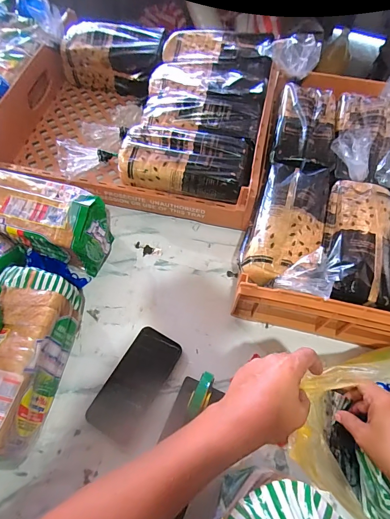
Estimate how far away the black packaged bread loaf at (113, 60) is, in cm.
83.4
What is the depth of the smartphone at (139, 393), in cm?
52.7
